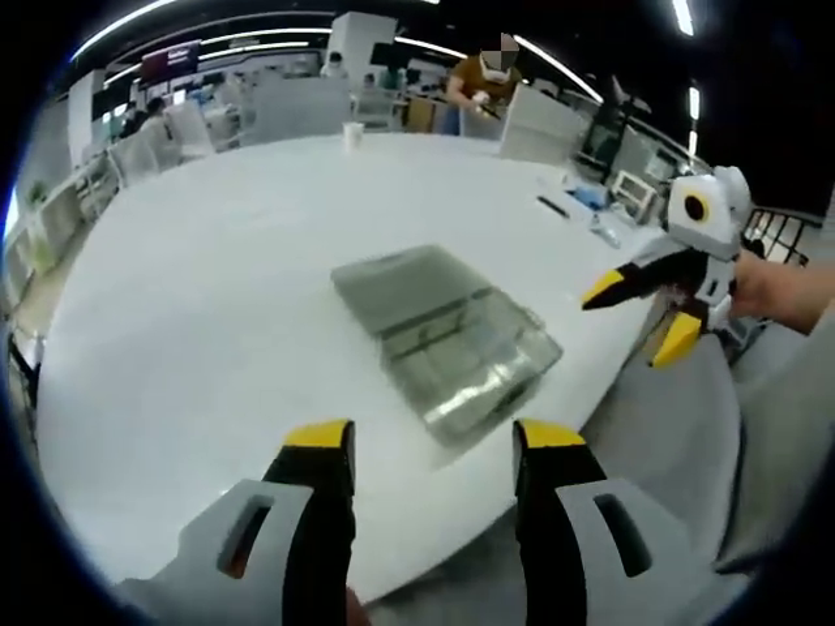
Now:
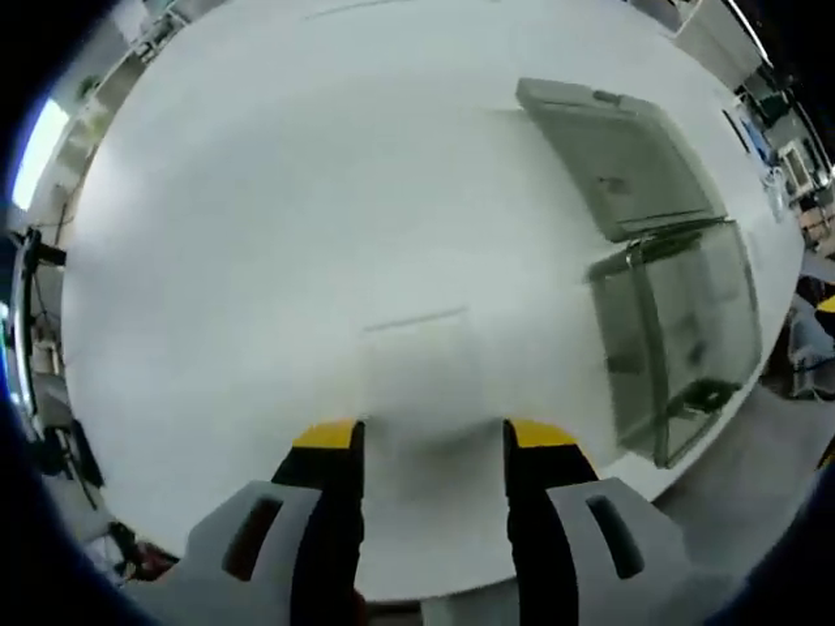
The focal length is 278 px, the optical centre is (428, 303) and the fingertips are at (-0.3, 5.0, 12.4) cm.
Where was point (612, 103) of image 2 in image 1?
[396, 262]
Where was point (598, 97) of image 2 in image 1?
[384, 262]
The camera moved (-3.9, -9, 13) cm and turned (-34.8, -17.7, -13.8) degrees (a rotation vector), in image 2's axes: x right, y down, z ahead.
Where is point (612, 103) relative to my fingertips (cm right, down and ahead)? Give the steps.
In image 1: (396, 262)
Lens distortion: too large to triangulate
Estimated depth ≈ 13.4 cm
Right of the camera ≈ 14.1 cm
Down from the camera ≈ -15.3 cm
Offset = (right, down, depth) - fingertips = (14.1, -15.3, 13.4) - (-0.3, 5.0, 12.4) = (14.4, -20.3, 1.0) cm
Between the fingers? no
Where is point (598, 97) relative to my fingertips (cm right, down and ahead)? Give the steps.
In image 1: (384, 262)
Lens distortion: too large to triangulate
Estimated depth ≈ 13.1 cm
Right of the camera ≈ 12.4 cm
Down from the camera ≈ -15.1 cm
Offset = (right, down, depth) - fingertips = (12.4, -15.1, 13.1) - (-0.3, 5.0, 12.4) = (12.7, -20.1, 0.7) cm
Between the fingers? no
